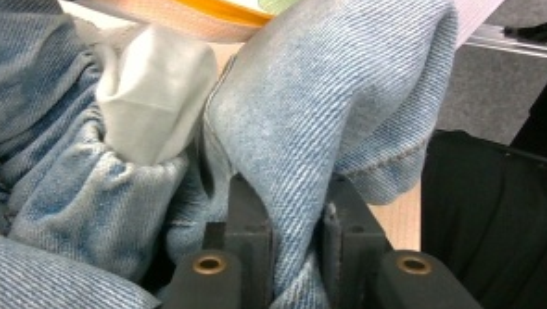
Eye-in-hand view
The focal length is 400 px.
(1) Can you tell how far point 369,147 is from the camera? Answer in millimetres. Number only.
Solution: 101
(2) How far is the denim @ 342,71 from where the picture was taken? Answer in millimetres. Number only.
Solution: 84
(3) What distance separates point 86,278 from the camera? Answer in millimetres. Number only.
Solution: 99
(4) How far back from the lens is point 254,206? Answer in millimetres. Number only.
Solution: 86
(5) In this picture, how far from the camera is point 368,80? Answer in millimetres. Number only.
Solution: 84
